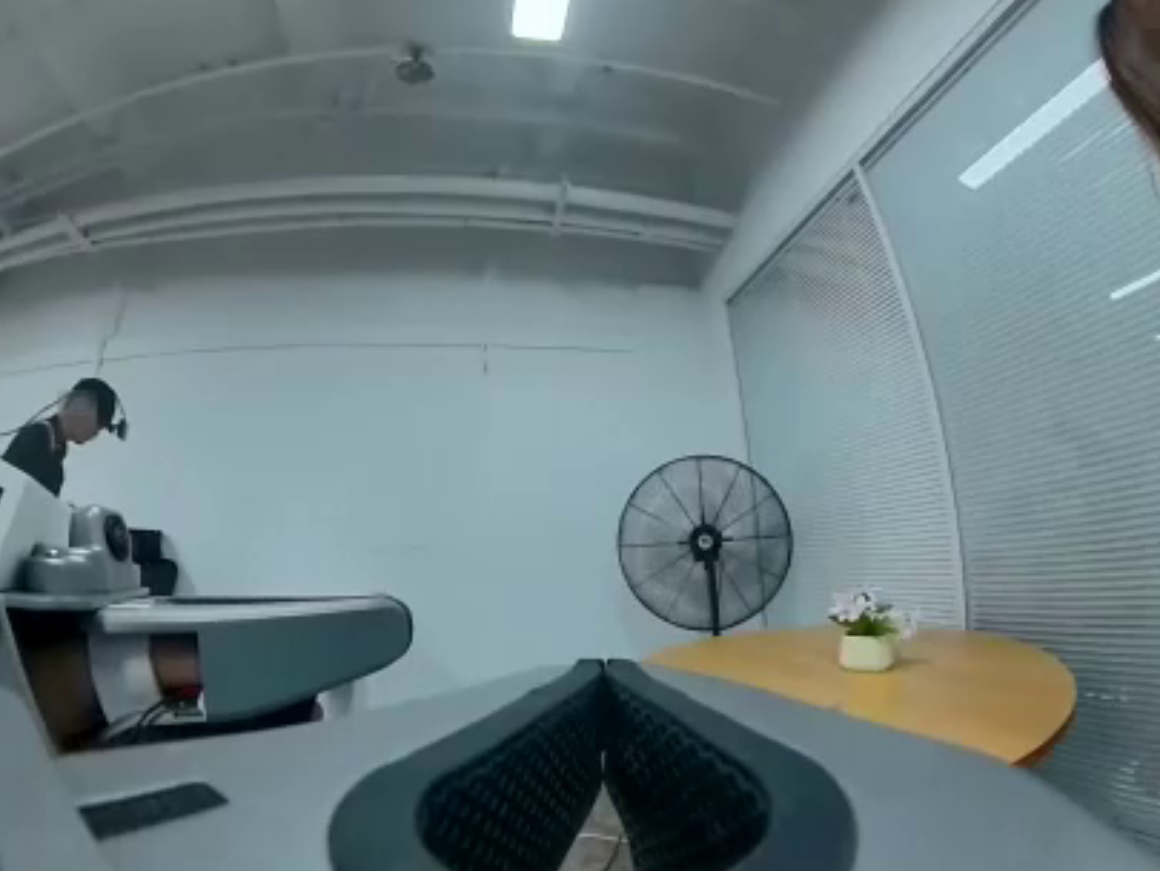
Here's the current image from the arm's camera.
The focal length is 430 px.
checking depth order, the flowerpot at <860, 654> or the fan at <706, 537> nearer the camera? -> flowerpot
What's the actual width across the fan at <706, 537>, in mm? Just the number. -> 792
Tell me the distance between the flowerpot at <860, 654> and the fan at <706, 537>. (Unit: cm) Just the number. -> 109.9
